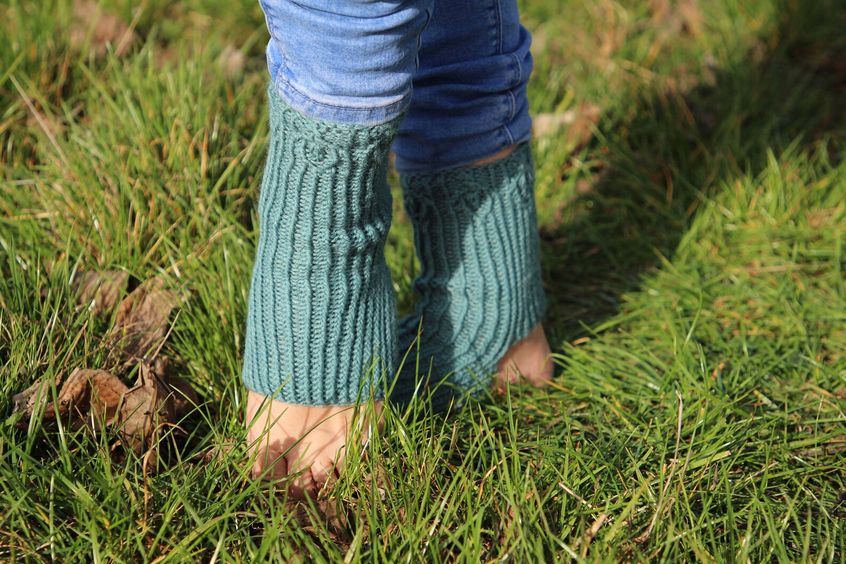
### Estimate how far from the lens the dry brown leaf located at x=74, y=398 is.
Roughly 901mm.

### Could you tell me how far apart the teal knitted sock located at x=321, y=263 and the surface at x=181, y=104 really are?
Roughly 420mm.

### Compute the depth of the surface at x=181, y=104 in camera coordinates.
Roughly 1215mm.

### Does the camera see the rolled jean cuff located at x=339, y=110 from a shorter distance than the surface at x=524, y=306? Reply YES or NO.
YES.

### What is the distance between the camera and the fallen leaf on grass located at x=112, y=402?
Roughly 920mm.

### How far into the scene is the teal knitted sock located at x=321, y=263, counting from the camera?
Roughly 880mm.

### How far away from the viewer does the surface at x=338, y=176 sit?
Roughly 842mm.

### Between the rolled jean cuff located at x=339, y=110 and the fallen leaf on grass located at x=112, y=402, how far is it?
Roughly 316mm.

